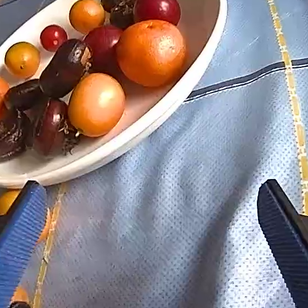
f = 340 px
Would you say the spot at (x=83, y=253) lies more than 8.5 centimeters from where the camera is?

Yes.

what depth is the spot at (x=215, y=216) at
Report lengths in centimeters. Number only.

17.4

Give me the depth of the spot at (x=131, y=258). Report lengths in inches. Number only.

7.1

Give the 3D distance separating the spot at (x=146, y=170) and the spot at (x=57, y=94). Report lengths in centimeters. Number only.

7.7

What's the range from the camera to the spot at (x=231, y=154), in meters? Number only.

0.190

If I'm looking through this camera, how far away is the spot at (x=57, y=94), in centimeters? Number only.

21.9

